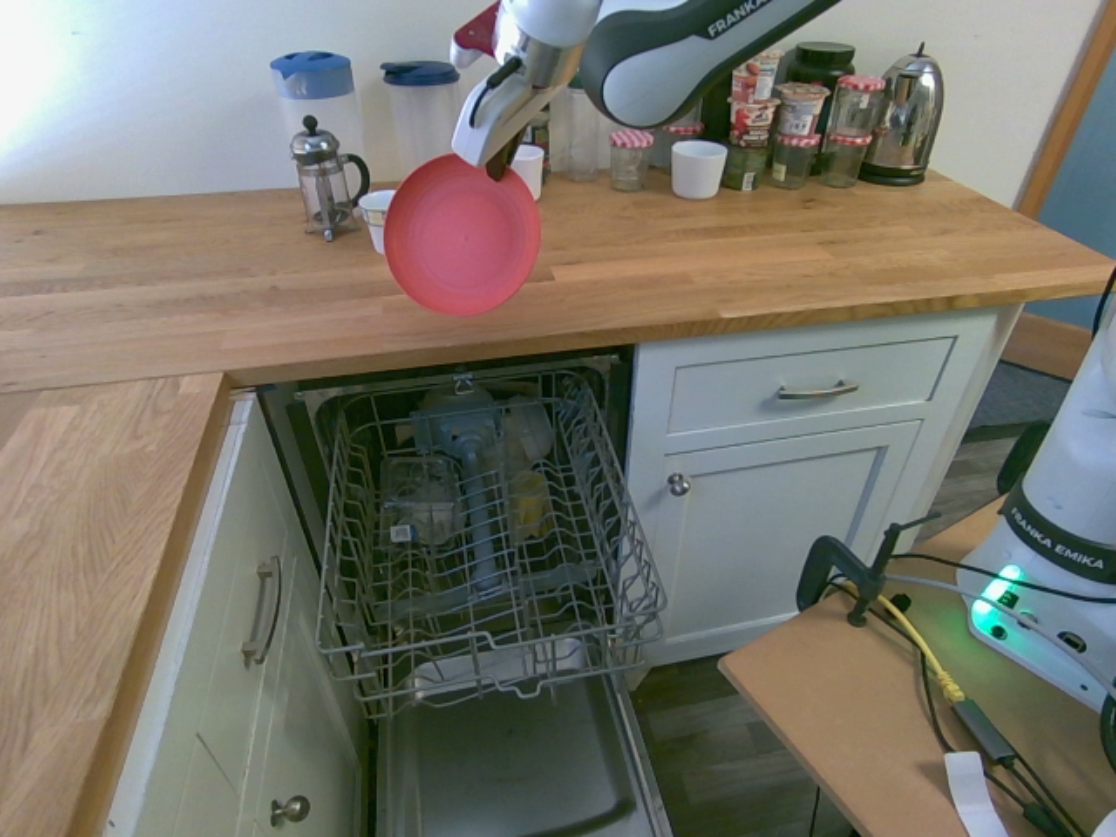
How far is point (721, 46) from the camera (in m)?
0.513
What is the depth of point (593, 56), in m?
0.543
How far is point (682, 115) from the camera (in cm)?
57.0
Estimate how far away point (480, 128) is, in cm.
65.0
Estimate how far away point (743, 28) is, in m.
0.502
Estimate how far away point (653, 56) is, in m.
0.522
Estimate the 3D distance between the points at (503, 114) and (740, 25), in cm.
23.5
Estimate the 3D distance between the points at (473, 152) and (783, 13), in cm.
30.7
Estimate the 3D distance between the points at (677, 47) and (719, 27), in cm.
3.3
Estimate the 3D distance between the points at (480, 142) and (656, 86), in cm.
19.6
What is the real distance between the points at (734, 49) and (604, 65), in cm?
9.9
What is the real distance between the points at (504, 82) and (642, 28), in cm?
17.0
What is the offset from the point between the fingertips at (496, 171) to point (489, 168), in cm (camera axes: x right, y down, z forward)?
-0.7, 0.0, -1.2
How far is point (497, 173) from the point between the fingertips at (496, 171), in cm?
1.6
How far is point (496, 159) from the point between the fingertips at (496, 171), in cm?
3.5
